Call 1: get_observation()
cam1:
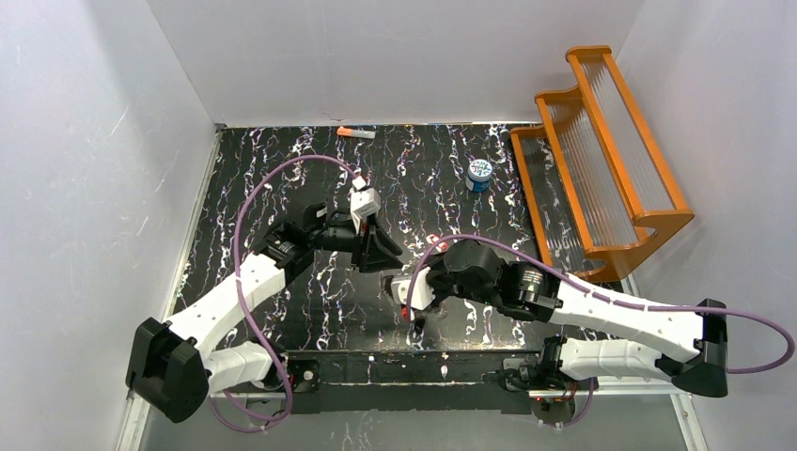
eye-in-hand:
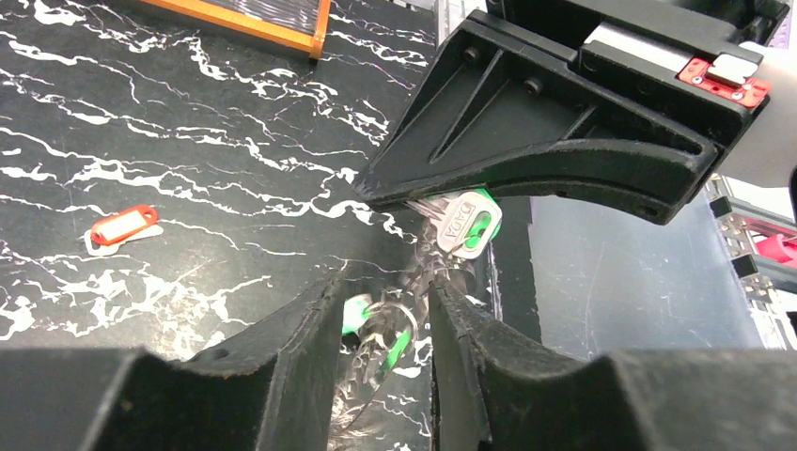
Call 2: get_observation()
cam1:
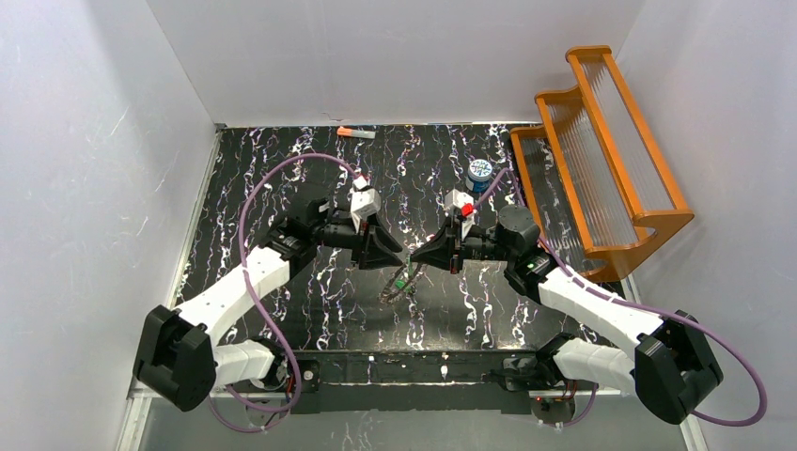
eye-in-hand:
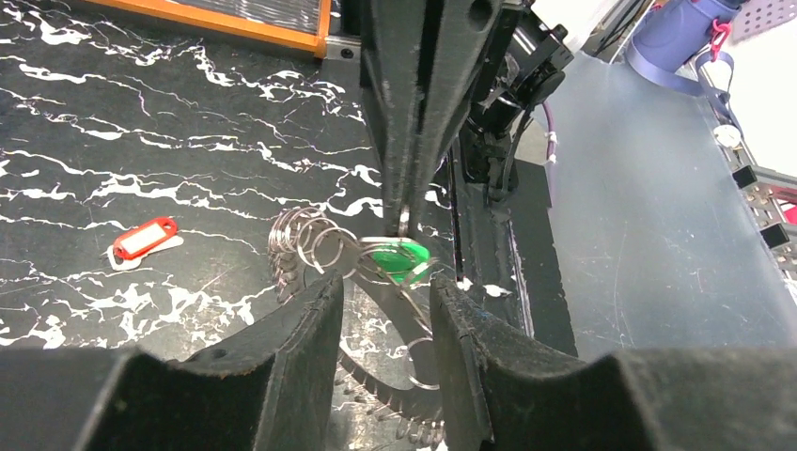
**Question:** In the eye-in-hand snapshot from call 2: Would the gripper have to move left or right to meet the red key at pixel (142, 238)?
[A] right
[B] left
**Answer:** [B] left

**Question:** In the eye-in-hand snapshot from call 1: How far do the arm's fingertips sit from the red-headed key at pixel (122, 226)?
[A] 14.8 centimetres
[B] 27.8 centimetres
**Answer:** [B] 27.8 centimetres

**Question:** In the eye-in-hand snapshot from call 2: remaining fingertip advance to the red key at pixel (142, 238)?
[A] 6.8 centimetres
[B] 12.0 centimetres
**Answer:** [B] 12.0 centimetres

